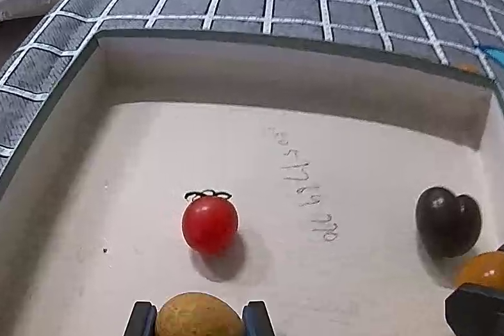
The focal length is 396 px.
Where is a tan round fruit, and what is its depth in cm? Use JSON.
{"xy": [200, 332], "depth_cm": 10.3}
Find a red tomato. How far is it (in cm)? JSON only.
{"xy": [209, 225], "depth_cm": 13.5}
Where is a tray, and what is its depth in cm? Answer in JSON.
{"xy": [293, 44], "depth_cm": 16.9}
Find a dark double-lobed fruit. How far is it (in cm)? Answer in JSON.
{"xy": [449, 220], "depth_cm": 12.3}
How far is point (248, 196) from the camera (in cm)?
16.0
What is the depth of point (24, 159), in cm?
14.8
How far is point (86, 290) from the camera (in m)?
0.144
